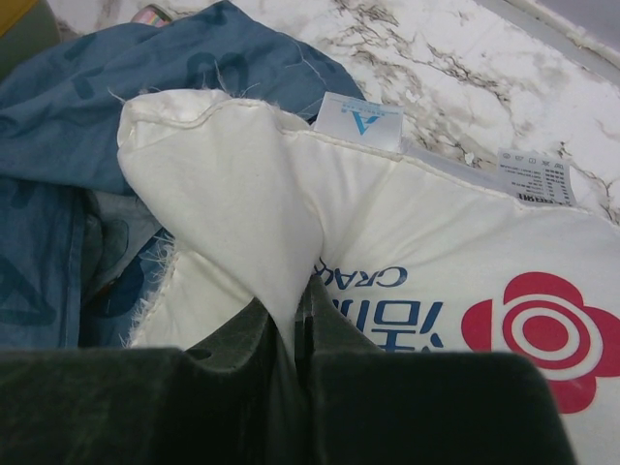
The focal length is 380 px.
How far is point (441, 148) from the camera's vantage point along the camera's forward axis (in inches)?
14.27

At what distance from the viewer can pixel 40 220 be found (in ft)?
0.895

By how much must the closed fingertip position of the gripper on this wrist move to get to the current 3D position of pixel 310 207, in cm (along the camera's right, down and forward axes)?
(0.6, -2.9, 1.1)

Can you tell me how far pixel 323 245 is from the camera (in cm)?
15.6

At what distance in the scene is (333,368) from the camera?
0.034m

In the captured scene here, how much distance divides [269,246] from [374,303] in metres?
0.046

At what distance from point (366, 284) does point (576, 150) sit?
30.6cm

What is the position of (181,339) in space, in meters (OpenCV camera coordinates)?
(-0.054, 0.043, 0.157)

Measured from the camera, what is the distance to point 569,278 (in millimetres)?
146

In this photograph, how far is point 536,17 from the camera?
1.279 feet

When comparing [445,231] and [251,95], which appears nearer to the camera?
[445,231]

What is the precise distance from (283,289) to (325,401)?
90 mm

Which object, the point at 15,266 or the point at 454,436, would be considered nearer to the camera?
the point at 454,436

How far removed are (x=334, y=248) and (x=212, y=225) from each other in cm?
5.0

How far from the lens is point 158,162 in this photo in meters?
0.167

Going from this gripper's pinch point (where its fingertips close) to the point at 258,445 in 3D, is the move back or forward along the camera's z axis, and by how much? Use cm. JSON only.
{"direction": "back", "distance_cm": 8.2}

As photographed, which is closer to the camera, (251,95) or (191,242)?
(191,242)

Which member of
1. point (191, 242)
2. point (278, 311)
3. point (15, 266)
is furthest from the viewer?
point (15, 266)

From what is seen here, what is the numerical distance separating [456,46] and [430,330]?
0.355m

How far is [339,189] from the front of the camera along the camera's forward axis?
0.547ft

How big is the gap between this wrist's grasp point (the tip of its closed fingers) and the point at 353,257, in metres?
0.027

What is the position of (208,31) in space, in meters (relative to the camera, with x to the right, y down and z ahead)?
(-0.092, -0.181, 0.337)

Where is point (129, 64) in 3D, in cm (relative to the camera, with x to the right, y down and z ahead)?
(-15.6, -14.5, 32.3)

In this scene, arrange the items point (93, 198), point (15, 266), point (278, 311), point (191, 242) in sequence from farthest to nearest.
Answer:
point (93, 198) → point (15, 266) → point (191, 242) → point (278, 311)

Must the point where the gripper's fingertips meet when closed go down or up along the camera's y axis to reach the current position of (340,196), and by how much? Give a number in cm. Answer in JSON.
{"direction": "up", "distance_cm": 3.5}

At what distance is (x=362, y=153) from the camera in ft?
0.576

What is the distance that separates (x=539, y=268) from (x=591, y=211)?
0.778 ft
